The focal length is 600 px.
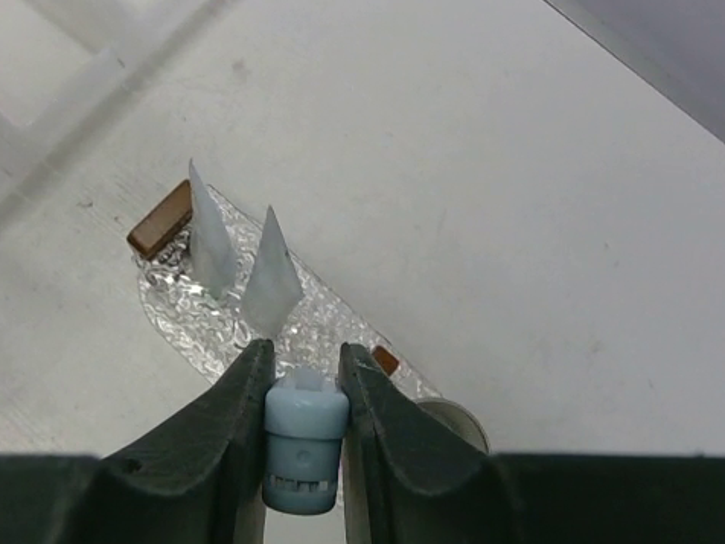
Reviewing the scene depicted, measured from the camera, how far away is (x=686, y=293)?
1.783 ft

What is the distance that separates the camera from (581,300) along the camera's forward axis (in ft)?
1.71

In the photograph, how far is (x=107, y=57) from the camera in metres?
0.45

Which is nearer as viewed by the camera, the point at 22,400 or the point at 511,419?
the point at 22,400

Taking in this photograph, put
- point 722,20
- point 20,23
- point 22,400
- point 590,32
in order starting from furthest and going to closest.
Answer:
point 590,32
point 722,20
point 20,23
point 22,400

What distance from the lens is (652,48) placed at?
0.60 m

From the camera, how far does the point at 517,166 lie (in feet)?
1.78

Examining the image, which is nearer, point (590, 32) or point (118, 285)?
point (118, 285)

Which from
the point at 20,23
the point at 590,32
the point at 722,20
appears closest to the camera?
the point at 20,23

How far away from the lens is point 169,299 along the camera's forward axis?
453 millimetres

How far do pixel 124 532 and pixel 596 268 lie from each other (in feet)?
1.78

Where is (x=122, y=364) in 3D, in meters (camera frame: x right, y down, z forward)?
(-0.180, 0.070, 0.436)

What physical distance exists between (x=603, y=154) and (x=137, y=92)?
0.41m

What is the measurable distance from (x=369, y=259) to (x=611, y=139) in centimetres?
25.9

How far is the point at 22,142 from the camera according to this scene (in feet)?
1.38

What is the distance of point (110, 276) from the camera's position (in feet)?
1.48

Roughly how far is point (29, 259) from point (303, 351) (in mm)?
222

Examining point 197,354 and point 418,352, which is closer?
point 197,354

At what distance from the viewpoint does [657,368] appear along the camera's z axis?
1.710 feet

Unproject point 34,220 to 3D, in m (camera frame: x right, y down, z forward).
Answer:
(-0.256, -0.040, 0.448)

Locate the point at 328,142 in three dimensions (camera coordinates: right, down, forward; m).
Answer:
(-0.030, -0.110, 0.511)

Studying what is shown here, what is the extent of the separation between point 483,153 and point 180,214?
27.9cm

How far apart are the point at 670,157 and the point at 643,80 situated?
0.270 feet
